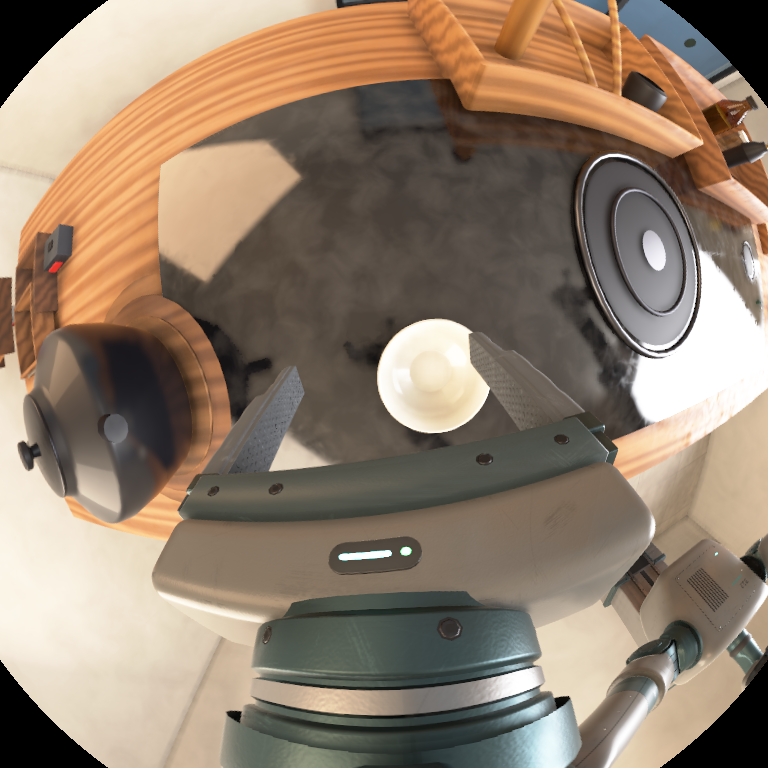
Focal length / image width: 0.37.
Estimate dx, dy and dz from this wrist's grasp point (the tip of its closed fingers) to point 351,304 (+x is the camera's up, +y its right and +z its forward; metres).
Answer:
(0.080, -0.039, 0.124)

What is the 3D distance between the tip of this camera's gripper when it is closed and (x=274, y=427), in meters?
0.092

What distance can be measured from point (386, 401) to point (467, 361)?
0.355 ft

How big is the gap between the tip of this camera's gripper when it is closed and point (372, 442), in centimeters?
18.6

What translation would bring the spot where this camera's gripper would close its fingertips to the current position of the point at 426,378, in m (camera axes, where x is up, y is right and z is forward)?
(-0.008, 0.052, 0.134)

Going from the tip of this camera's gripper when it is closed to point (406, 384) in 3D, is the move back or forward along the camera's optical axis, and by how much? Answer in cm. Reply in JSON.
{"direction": "forward", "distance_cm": 13.2}

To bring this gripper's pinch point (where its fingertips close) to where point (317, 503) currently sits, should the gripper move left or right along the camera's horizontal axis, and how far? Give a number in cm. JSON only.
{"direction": "left", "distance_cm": 1.7}

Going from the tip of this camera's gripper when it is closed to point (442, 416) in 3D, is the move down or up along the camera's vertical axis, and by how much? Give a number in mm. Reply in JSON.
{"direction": "down", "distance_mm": 53}

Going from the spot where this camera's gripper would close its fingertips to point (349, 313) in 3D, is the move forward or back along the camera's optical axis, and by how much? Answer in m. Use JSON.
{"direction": "forward", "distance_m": 0.126}

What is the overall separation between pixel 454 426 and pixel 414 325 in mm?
119

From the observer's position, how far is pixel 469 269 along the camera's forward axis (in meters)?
0.318

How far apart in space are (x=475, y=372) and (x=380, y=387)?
11.3 centimetres

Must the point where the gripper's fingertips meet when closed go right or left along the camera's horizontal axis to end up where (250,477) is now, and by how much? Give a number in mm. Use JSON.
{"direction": "left", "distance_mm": 42}

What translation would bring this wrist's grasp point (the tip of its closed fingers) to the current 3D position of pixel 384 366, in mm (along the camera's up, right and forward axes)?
(4, 1, 96)

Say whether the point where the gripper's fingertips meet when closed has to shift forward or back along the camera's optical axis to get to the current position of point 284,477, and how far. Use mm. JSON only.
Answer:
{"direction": "back", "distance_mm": 130}

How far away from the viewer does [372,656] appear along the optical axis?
0.086ft

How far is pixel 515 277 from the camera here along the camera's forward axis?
31.8 cm

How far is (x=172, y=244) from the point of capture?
1.027 feet

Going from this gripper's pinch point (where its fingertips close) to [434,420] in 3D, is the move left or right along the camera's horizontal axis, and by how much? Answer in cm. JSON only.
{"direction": "right", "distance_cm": 5.9}

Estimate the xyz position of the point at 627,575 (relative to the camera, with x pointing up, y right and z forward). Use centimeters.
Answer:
(-57.8, 73.6, 49.2)
